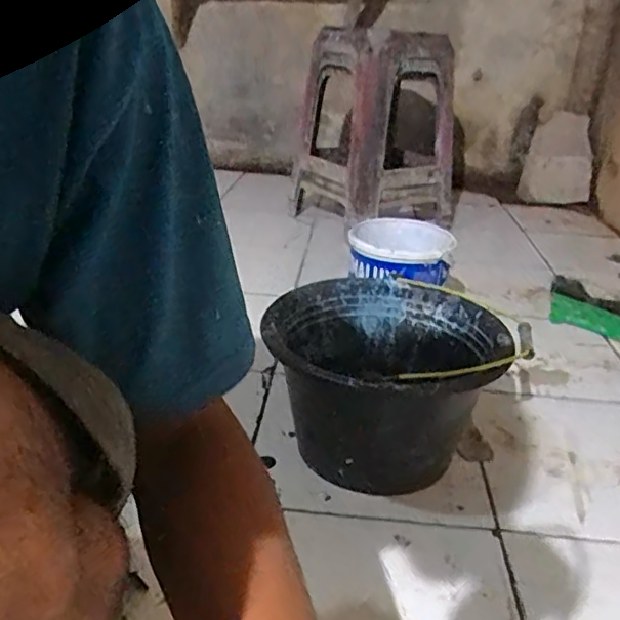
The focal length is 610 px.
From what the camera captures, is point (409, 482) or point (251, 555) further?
point (409, 482)

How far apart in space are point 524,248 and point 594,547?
3.730 feet

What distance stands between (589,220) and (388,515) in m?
1.55

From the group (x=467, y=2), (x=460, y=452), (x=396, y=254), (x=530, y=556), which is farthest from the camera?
(x=467, y=2)

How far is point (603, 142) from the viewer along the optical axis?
223.8 cm

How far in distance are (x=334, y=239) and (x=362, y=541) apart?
1140mm

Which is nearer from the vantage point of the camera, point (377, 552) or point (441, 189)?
point (377, 552)

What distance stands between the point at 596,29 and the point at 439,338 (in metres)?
1.93

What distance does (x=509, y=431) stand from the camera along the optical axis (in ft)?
2.88

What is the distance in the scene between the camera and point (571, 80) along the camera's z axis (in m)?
2.21

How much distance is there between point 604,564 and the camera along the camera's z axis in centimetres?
66.5

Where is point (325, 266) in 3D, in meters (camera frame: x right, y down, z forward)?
(0.044, -0.122, 1.730)

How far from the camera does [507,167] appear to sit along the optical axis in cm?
234.2

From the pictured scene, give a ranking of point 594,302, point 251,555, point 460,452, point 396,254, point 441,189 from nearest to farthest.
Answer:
point 251,555 → point 460,452 → point 396,254 → point 594,302 → point 441,189

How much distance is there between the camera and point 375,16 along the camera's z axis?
2.33 metres

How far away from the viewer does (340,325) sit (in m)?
0.90

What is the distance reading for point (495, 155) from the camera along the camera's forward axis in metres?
2.34

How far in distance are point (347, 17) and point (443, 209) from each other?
0.83 meters

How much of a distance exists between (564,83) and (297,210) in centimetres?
114.7

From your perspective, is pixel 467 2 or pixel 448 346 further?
pixel 467 2

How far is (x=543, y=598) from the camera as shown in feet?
2.02

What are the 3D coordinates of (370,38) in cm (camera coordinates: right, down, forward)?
(14.5, -65.0, 146.7)

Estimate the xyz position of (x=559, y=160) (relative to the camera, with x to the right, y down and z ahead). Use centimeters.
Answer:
(88.9, -53.4, 218.5)
